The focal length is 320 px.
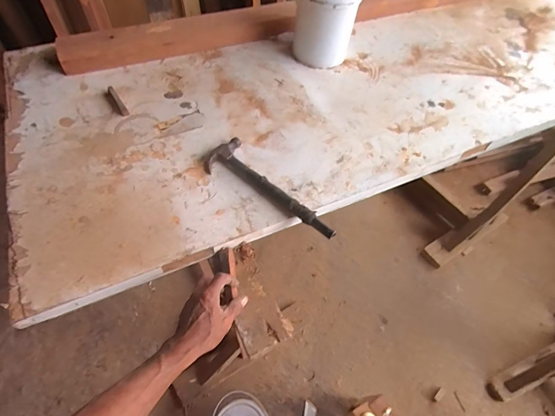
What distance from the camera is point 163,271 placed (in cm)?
60.6

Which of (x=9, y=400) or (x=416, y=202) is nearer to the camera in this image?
(x=9, y=400)

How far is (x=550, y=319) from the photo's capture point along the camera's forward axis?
4.840 ft

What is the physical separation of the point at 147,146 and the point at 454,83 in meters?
0.92

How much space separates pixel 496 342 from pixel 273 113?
1386 millimetres

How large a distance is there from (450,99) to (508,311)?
1107 millimetres

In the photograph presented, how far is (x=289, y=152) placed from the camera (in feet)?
2.55

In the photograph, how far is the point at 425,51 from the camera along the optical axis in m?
1.10

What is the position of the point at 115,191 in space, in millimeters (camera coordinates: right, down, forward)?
(-342, -35, 674)

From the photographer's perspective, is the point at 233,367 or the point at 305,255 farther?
the point at 305,255

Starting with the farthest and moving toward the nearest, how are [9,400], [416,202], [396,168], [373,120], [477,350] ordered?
[416,202] > [477,350] > [9,400] > [373,120] > [396,168]

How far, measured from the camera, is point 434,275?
5.116 ft

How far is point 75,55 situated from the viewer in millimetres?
862

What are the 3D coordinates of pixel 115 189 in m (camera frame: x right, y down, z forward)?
(-0.343, -0.040, 0.677)

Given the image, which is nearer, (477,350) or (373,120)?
(373,120)

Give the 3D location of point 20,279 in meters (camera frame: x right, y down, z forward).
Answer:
(-0.450, 0.125, 0.557)

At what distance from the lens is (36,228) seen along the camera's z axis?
24.43 inches

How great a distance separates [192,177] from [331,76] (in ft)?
1.82

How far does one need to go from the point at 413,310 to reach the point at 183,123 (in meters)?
1.27

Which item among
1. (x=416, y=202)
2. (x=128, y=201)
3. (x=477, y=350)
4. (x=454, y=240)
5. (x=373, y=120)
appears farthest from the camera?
(x=416, y=202)

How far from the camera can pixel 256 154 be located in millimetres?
774

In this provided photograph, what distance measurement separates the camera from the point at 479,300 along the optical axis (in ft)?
4.96

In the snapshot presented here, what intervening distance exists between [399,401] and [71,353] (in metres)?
1.31
